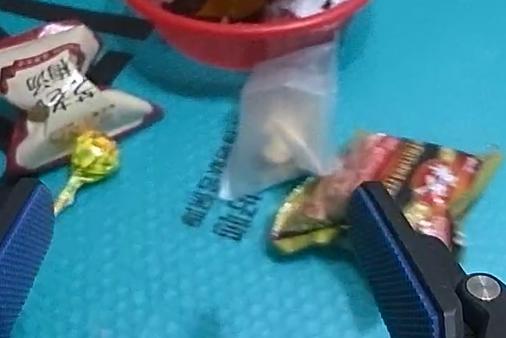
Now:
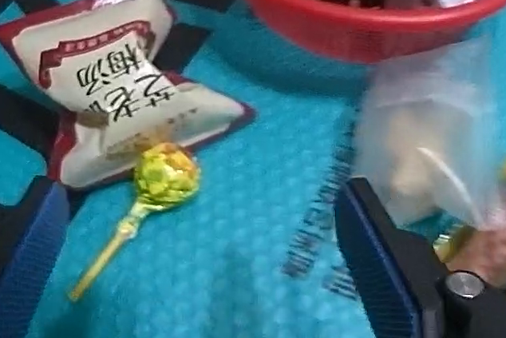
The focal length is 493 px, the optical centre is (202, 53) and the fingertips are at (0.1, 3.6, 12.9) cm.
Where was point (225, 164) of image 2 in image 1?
[140, 149]
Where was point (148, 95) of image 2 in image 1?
[77, 94]
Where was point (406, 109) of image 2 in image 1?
[268, 95]
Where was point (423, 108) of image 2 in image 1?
[281, 94]
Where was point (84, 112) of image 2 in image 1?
[32, 109]
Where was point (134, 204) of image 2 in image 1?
[71, 177]
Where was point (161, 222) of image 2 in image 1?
[92, 191]
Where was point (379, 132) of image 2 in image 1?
[253, 117]
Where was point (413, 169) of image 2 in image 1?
[279, 141]
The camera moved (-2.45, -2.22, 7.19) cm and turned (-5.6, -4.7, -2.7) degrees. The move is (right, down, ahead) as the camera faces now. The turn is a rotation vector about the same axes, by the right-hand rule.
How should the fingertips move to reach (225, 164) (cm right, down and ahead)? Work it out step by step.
Match in image 1: (140, 149)
Lens distortion: small
With the camera's turn undone = (140, 149) rotated by (5.6, 4.7, 2.7) degrees = (178, 97)
Shift in y = 97 - 164 = -67 px
Pixels from centre = 97 - 53 = 44 px
Depth = (focal length * move down - pixels from centre * move ahead) / shift = (493 * (-2.22) - 44 * 7.19) / (-67) = (-1094.46 - 316.36) / (-67) = -1410.82 / (-67) = 21.1 cm
Right of the camera = (x - centre x) * depth / focal length = (225 - 202) * 21.1 / 493 = 1.0 cm
Down from the camera = (y - centre y) * depth / focal length = (164 - 53) * 21.1 / 493 = 4.8 cm
Offset = (right, down, depth) - fingertips = (1.0, 4.8, 21.1) - (0.1, 3.6, 12.9) = (0.9, 1.2, 8.2) cm
Would the fingertips close on that exact spot? no
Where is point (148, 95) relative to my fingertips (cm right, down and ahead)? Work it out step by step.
Match in image 1: (77, 94)
Lens distortion: small
With the camera's turn undone = (77, 94) rotated by (5.6, 4.7, 2.7) degrees = (119, 41)
Shift in y = 41 - 95 = -54 px
Pixels from centre = 41 - 53 = -12 px
Depth = (focal length * move down - pixels from centre * move ahead) / shift = (493 * (-2.22) - (-12) * 7.19) / (-54) = (-1094.46 - (-86.28)) / (-54) = -1008.18 / (-54) = 18.7 cm
Right of the camera = (x - centre x) * depth / focal length = (148 - 202) * 18.7 / 493 = -2.0 cm
Down from the camera = (y - centre y) * depth / focal length = (95 - 53) * 18.7 / 493 = 1.6 cm
Offset = (right, down, depth) - fingertips = (-2.0, 1.6, 18.7) - (0.1, 3.6, 12.9) = (-2.1, -2.0, 5.8) cm
Would the fingertips close on that exact spot? no
